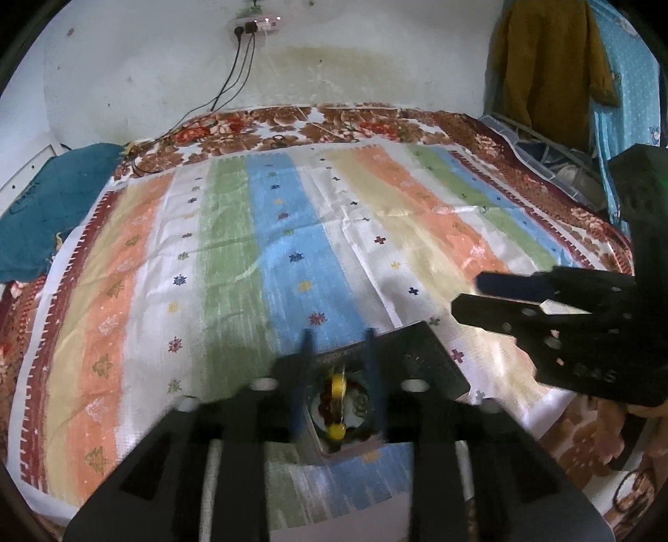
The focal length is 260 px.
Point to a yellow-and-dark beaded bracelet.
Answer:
[336, 395]

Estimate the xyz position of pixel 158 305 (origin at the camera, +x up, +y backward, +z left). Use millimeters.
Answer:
(-43, -300, 257)

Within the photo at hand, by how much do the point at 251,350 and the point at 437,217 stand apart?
16.95 inches

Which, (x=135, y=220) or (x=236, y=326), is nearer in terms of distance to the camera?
(x=236, y=326)

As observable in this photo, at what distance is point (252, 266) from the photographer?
1.226 ft

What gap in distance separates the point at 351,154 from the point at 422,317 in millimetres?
564

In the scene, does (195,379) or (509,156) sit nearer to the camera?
(195,379)

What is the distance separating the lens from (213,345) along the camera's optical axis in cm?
27.1

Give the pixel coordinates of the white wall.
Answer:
(375, 54)

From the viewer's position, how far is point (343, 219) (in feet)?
1.50

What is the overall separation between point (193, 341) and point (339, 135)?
0.78 meters

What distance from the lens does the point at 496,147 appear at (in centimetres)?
91.2

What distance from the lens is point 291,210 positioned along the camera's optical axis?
47.5cm

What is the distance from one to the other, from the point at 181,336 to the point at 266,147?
2.103 ft

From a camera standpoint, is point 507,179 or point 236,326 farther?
point 507,179

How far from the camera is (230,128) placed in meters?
0.77

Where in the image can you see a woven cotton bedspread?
(267, 249)

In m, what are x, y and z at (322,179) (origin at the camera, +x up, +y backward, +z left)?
(0.223, -0.565, 0.038)

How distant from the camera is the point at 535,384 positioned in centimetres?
24.7

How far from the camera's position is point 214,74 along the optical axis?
2.098 ft

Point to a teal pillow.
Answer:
(45,208)
